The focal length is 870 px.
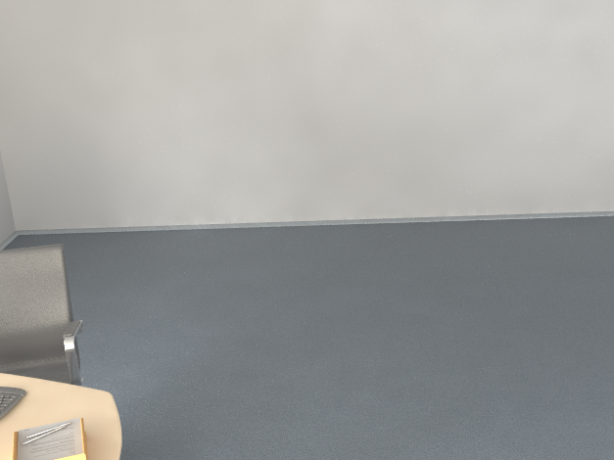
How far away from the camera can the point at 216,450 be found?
4.25 metres

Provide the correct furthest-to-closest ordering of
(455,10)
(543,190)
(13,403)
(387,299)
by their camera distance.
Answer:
(543,190) > (455,10) > (387,299) > (13,403)

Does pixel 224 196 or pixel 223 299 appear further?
pixel 224 196

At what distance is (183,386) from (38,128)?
10.5 ft

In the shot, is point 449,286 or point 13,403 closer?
point 13,403

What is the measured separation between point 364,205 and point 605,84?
6.92 ft

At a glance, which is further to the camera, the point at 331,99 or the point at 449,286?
the point at 331,99

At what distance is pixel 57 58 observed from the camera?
6.92m

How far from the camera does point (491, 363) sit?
4860mm

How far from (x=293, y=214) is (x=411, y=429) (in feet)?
10.4

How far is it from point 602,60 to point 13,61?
4.59 metres

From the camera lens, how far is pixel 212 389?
4815 millimetres

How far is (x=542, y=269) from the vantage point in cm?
604

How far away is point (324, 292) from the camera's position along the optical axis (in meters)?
5.93

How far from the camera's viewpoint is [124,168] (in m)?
7.19

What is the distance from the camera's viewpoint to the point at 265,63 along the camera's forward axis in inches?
267

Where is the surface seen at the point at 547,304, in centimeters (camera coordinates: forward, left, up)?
(551, -155, -48)

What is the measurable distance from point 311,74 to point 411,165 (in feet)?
3.55

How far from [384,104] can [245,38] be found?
46.9 inches

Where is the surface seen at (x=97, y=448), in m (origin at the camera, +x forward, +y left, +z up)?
(3.05, 0.73, -0.76)

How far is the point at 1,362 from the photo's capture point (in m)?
4.12

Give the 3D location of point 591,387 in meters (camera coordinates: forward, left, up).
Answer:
(4.55, -1.51, -0.83)

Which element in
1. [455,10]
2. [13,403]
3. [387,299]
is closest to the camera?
[13,403]
